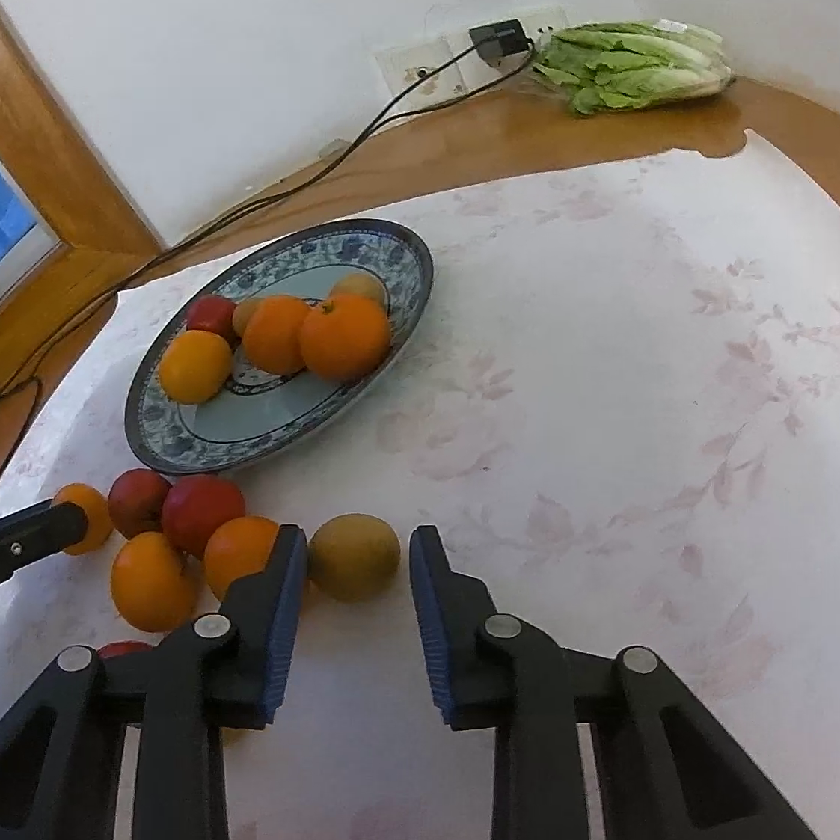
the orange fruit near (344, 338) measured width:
3.6 centimetres
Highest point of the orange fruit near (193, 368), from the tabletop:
3.7 centimetres
